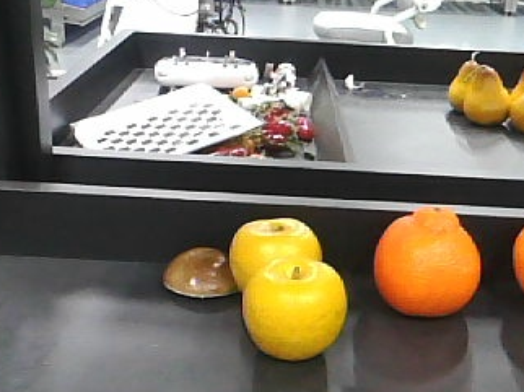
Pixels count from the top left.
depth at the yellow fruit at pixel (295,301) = 619 millimetres
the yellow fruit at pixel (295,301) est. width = 82 millimetres
